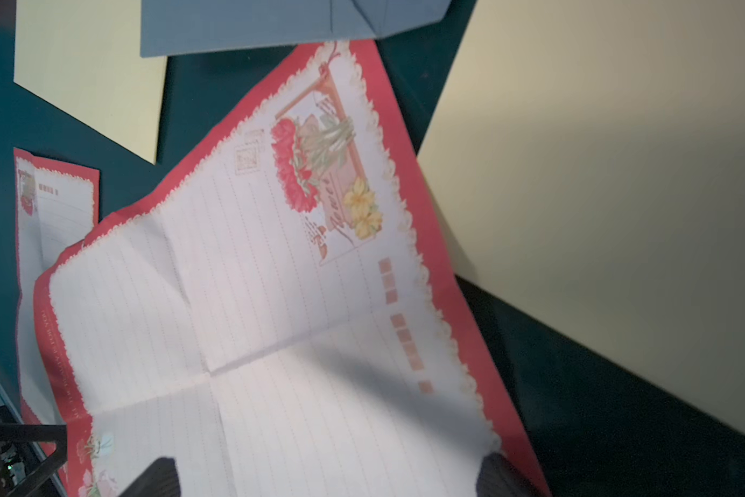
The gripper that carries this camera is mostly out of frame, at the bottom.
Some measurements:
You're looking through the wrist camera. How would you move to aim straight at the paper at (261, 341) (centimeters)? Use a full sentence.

To face the paper at (261, 341) head-on, the hand should translate 2.4 cm to the left and 0.3 cm up.

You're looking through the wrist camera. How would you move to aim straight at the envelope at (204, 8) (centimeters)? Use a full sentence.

To face the envelope at (204, 8) head-on, the hand should translate 4.4 cm to the left and 11.0 cm up.

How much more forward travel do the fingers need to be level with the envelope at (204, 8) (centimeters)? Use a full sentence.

Along where the gripper points, the separation between its tips and the envelope at (204, 8) is 9.6 cm.

